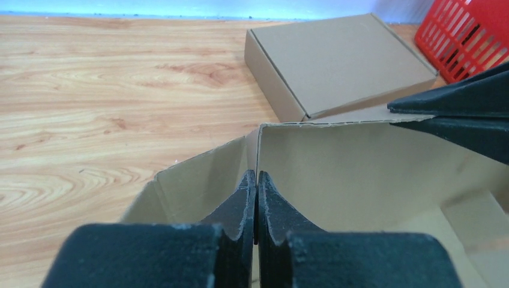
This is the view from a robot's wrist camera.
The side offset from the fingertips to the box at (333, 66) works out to 112 mm right.
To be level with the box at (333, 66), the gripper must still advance 258 mm.
